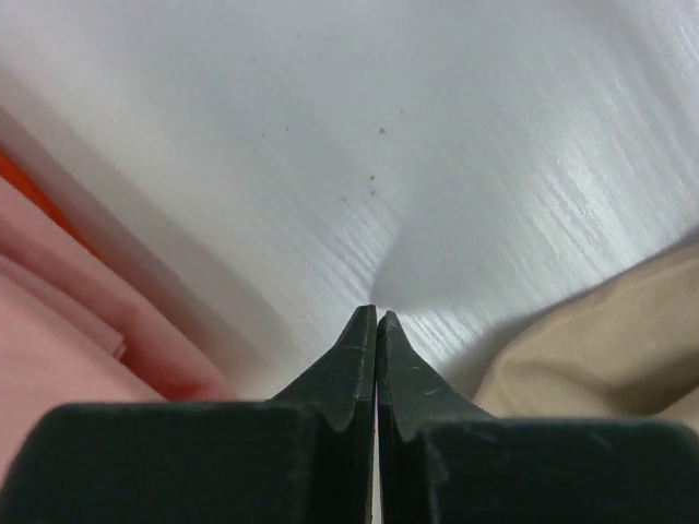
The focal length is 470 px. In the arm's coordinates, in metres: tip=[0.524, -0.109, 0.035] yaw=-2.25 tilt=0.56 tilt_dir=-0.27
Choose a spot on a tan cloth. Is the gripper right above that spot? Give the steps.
Tan cloth: at (692, 344)
Going straight down, the gripper lands at: (381, 311)
Error right in the image ≈ 0.094 m
Error up in the image ≈ 0.000 m
Image right, in the arm's axes = (cos(yaw), sin(yaw)) = (cos(-2.25), sin(-2.25)) = (-0.628, -0.778)
Image up, in the arm's axes = (-sin(yaw), cos(yaw)) = (0.778, -0.628)
Move = error right * image right + error up * image up = 0.094 * (-0.628, -0.778) + 0.000 * (0.778, -0.628) = (-0.059, -0.073) m
Goal = tip + move = (0.524, -0.109) + (-0.059, -0.073) = (0.465, -0.182) m
Distance to move = sqrt((-0.059)^2 + (-0.073)^2) = 0.094 m
Lined up (within 0.02 m)? 0.094 >= 0.02, so no
